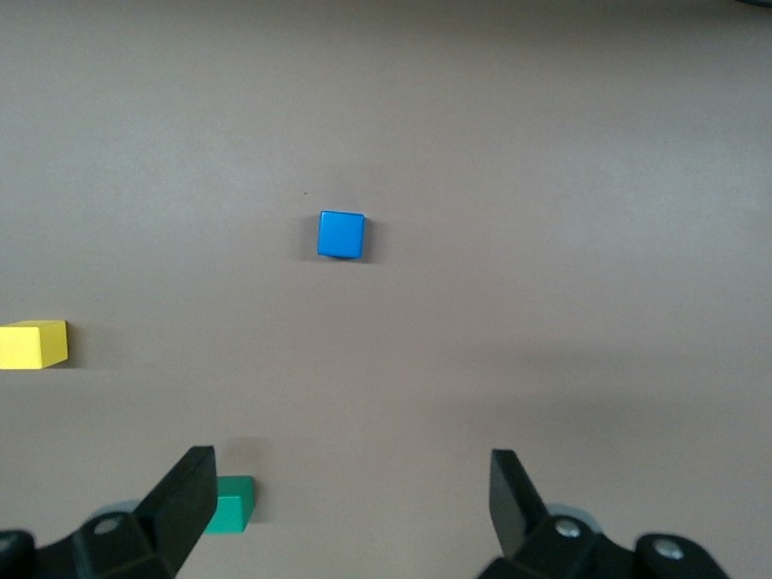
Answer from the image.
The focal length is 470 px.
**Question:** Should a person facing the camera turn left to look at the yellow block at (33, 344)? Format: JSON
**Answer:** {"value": "no"}

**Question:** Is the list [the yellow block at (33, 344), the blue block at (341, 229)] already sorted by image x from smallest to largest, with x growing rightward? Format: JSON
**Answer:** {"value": "yes"}

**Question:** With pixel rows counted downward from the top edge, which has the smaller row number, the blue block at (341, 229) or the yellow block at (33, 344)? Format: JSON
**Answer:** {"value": "the blue block"}

